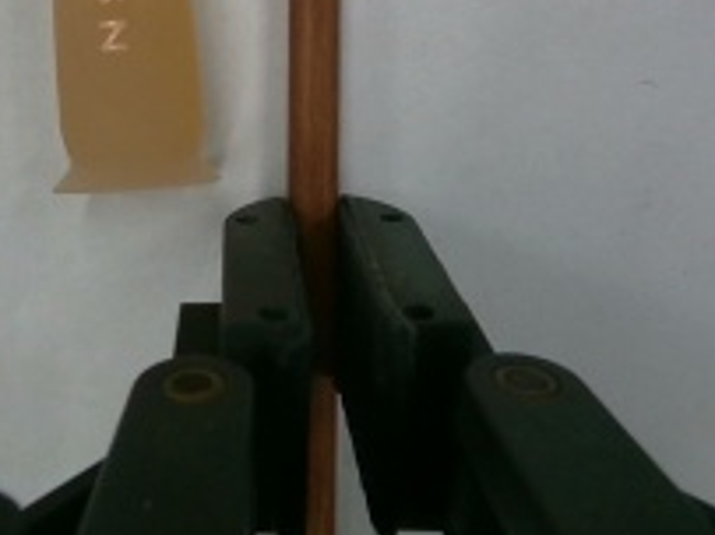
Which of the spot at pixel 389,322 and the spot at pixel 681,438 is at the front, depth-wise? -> The spot at pixel 389,322.
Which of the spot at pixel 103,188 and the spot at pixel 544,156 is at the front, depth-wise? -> The spot at pixel 103,188.
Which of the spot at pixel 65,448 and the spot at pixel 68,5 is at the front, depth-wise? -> The spot at pixel 68,5.
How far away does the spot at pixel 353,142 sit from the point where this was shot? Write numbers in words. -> Ten centimetres.
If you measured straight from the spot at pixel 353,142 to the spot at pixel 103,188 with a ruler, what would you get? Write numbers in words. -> Three centimetres.
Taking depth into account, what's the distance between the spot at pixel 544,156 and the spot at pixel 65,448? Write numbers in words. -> Eight centimetres.
